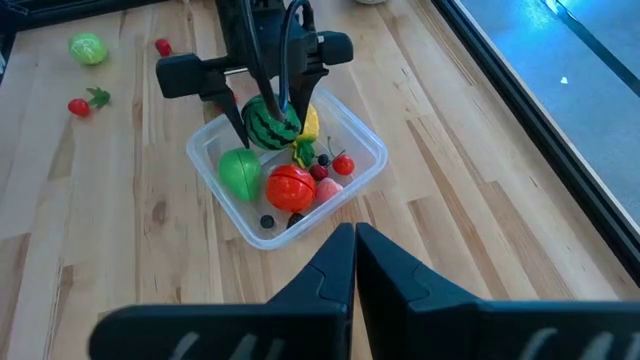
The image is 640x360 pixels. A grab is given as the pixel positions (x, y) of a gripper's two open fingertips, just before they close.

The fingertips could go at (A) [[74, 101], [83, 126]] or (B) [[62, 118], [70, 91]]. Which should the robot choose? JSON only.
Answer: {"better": "A", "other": "misses"}

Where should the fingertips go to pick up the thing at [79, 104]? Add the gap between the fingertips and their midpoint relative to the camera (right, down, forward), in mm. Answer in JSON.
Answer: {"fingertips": [[70, 121], [96, 102]], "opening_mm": 43, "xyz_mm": [-345, -100, 464]}

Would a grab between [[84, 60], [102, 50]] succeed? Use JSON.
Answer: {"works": false, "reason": "too_narrow"}

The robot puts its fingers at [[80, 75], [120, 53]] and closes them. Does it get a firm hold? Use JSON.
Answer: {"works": false, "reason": "slips"}

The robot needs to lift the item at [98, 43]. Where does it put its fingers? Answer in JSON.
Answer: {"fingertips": [[73, 66], [113, 45]]}

